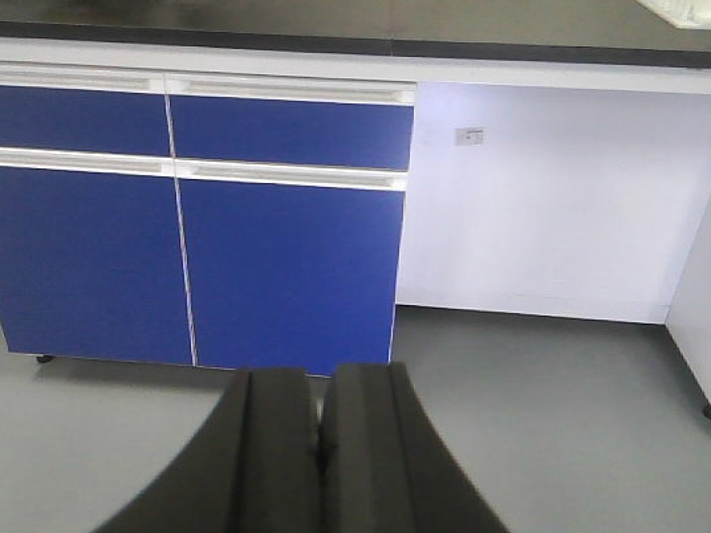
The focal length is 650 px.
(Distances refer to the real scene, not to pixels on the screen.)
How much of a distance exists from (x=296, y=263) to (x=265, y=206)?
4.84 inches

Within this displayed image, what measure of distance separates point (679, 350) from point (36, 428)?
1.388 metres

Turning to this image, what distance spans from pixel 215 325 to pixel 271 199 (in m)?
0.302

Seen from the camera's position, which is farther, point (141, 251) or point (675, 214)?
point (675, 214)

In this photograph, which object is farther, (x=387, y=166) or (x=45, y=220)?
(x=45, y=220)

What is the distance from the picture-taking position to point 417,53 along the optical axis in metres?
0.941

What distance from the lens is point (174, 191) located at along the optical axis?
1.097m

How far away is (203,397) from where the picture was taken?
4.388 ft

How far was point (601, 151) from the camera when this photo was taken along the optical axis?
54.09 inches

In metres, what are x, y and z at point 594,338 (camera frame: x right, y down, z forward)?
(0.555, 0.167, 1.560)

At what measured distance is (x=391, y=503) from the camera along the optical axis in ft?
0.255

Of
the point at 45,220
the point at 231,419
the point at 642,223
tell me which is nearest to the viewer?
the point at 231,419

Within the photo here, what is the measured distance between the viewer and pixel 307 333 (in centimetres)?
124.4

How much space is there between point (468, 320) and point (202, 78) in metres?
0.891

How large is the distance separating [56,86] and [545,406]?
1.094m

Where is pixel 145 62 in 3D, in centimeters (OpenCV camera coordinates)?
(-32.1, -31.2, 97.6)

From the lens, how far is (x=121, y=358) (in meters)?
1.304

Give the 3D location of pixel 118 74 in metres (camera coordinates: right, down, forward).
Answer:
(-0.370, -0.300, 0.996)

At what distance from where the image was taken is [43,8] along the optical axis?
1008mm

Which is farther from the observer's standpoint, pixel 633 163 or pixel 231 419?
pixel 633 163

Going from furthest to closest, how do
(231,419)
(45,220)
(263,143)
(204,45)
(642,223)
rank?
(642,223) → (45,220) → (263,143) → (204,45) → (231,419)

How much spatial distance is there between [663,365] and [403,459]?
1571mm

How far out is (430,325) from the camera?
156.7 centimetres
